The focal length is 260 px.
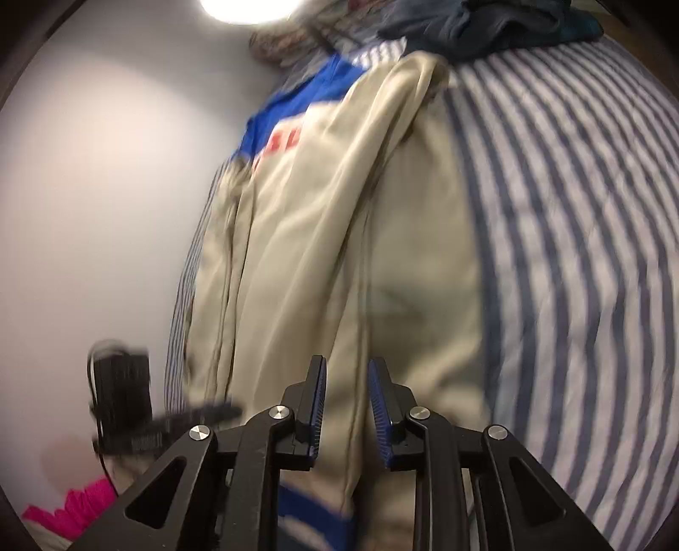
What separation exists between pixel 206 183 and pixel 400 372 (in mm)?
800

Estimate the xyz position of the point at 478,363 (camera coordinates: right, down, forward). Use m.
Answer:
(0.071, 0.037, 0.119)

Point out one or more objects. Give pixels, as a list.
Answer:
- garment [339,254]

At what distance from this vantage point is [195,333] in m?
0.340

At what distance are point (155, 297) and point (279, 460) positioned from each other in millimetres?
656

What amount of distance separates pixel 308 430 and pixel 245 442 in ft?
0.069

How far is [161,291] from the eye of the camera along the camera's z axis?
0.560m

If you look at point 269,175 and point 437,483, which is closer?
point 437,483

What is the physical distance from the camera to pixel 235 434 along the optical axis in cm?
7.6

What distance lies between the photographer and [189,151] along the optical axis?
0.638 metres

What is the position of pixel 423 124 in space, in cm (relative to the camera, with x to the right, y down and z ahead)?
(7.0, -14.3, 18.2)

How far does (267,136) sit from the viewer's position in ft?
1.434

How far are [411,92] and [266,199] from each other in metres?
0.237

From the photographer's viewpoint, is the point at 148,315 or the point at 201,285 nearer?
the point at 201,285

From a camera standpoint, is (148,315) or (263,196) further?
(148,315)

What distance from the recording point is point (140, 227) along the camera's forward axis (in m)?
0.522

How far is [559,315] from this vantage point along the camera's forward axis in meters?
0.093

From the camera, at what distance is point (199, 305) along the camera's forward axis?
0.351 meters
